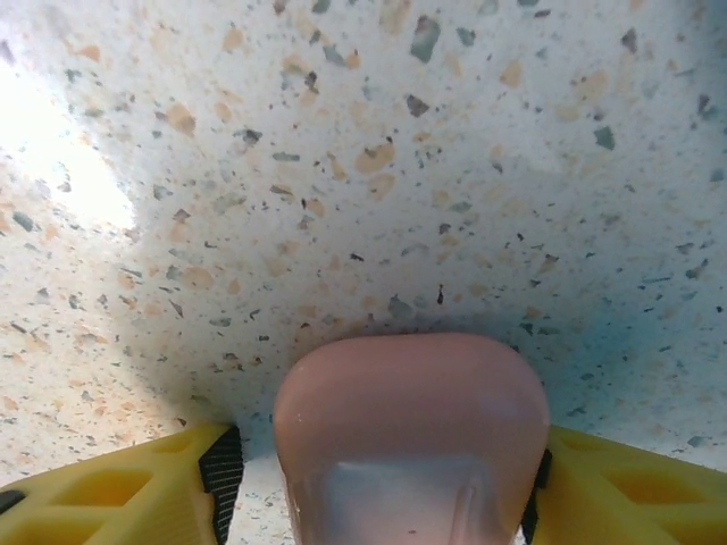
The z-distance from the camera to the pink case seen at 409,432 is 62 mm.
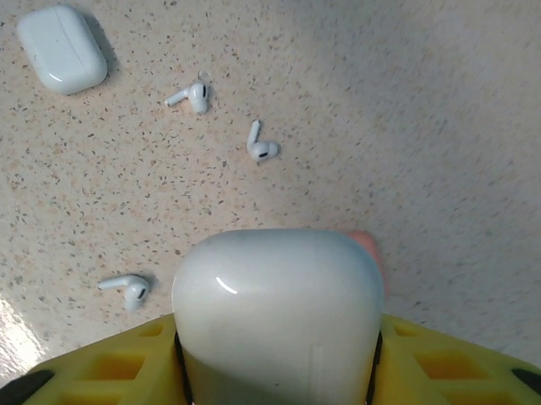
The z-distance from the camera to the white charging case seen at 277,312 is 64 mm.
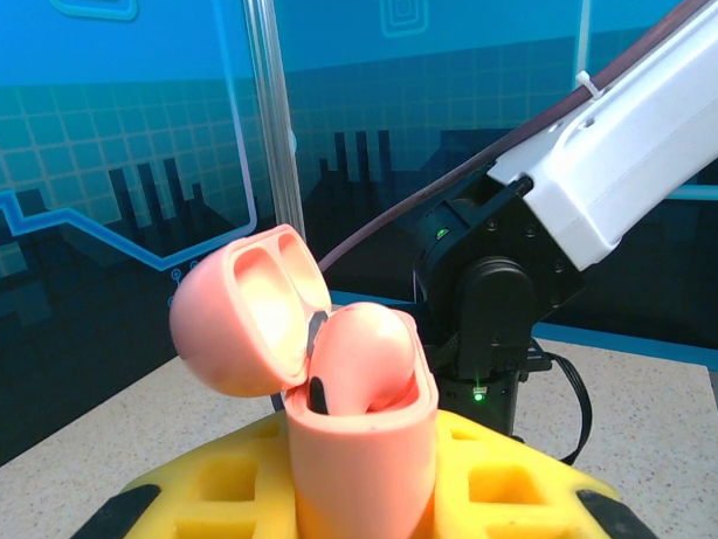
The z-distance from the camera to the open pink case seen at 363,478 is 55 mm.
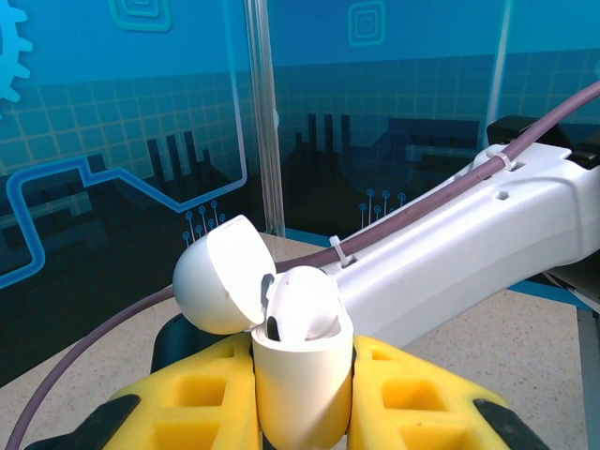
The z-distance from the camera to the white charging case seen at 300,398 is 71 mm.
